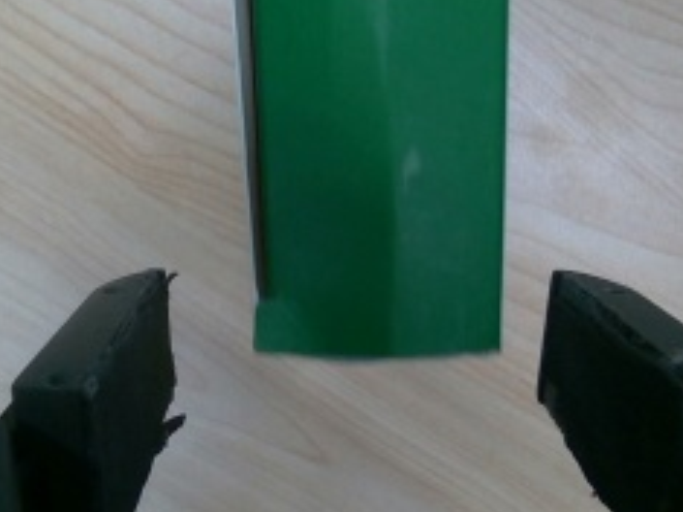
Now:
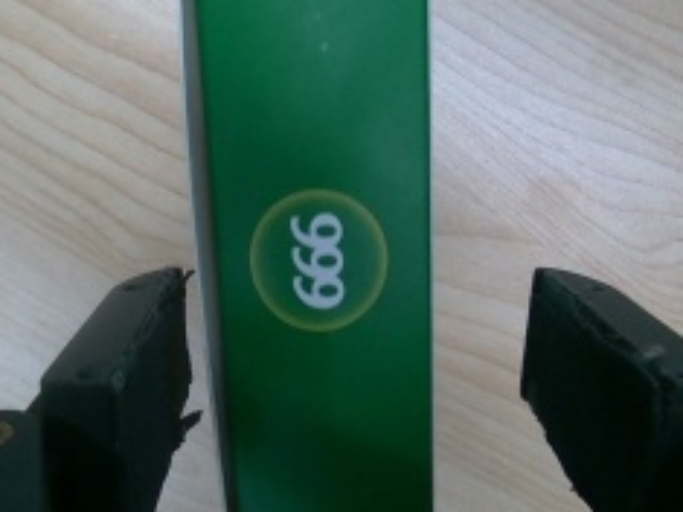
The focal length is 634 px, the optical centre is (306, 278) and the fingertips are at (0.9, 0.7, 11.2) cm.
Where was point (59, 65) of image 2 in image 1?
out of view
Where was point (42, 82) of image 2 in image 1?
out of view
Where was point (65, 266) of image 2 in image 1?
[72, 160]
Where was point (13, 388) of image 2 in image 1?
[15, 294]
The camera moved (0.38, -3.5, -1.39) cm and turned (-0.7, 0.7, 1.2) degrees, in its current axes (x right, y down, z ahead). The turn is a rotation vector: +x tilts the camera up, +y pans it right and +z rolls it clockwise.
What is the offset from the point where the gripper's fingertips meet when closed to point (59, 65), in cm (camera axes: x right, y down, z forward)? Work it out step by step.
In image 1: out of view, so can't triangulate
Depth ~ 20.8 cm
Right of the camera = (x - centre x) * depth / focal length = (59 - 306) * 20.8 / 634 = -8.1 cm
Down from the camera = (y - centre y) * depth / focal length = (65 - 278) * 20.8 / 634 = -7.0 cm
Offset = (right, down, depth) - fingertips = (-8.1, -7.0, 20.8) - (0.9, 0.7, 11.2) = (-9.0, -7.7, 9.6) cm
Would closing now pinch that exact spot? no
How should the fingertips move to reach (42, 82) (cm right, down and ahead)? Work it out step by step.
In image 1: out of view, so can't triangulate
Depth ~ 20.9 cm
Right of the camera = (x - centre x) * depth / focal length = (42 - 306) * 20.9 / 634 = -8.7 cm
Down from the camera = (y - centre y) * depth / focal length = (82 - 278) * 20.9 / 634 = -6.5 cm
Offset = (right, down, depth) - fingertips = (-8.7, -6.5, 20.9) - (0.9, 0.7, 11.2) = (-9.6, -7.2, 9.7) cm
Would closing now pinch that exact spot? no
